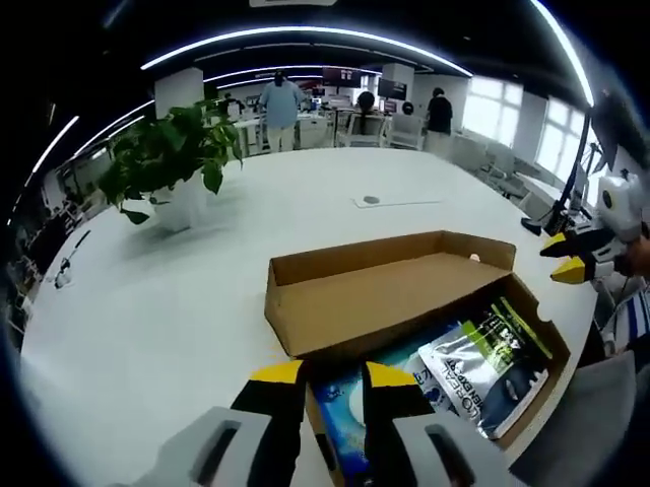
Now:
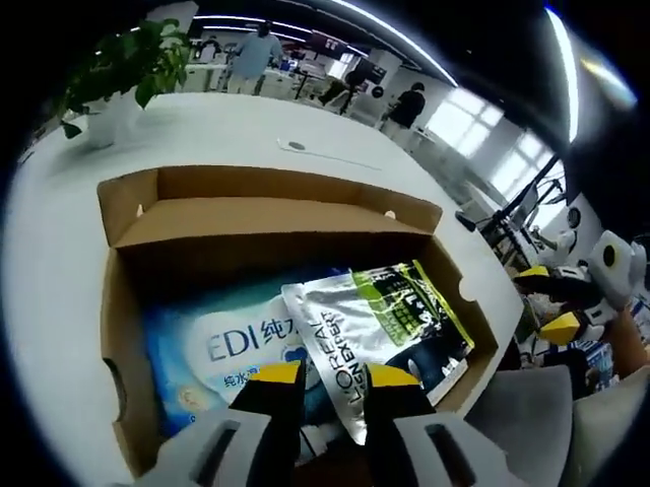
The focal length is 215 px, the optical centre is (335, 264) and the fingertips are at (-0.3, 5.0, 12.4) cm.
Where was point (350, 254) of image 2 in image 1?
[455, 307]
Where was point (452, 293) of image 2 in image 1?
[532, 318]
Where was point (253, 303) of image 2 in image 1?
[395, 364]
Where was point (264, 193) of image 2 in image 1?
[365, 264]
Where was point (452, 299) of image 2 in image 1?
[533, 323]
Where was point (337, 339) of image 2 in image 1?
[460, 377]
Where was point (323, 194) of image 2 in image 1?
[413, 251]
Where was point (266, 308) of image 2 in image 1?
[407, 366]
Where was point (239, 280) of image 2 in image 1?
[383, 349]
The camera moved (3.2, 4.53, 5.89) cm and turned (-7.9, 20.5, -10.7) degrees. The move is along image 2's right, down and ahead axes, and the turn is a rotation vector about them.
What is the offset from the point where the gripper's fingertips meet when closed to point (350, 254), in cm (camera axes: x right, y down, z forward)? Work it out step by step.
Same point in image 1: (455, 307)
Lens distortion: too large to triangulate
Estimated depth ≈ 18.4 cm
Right of the camera = (x - centre x) · depth / focal length = (350 - 335) · 18.4 / 215 = 1.3 cm
Down from the camera = (y - centre y) · depth / focal length = (254 - 264) · 18.4 / 215 = -0.9 cm
From the fingertips = (right, down, depth) - fingertips = (1.3, -0.9, 18.4) - (-0.3, 5.0, 12.4) = (1.6, -5.9, 6.0) cm
Between the fingers? no
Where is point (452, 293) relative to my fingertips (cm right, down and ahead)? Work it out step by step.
Same point in image 1: (532, 318)
Lens distortion: too large to triangulate
Estimated depth ≈ 21.2 cm
Right of the camera ≈ 13.0 cm
Down from the camera ≈ 3.2 cm
From the fingertips = (right, down, depth) - fingertips = (13.0, 3.2, 21.2) - (-0.3, 5.0, 12.4) = (13.3, -1.8, 8.8) cm
Between the fingers? no
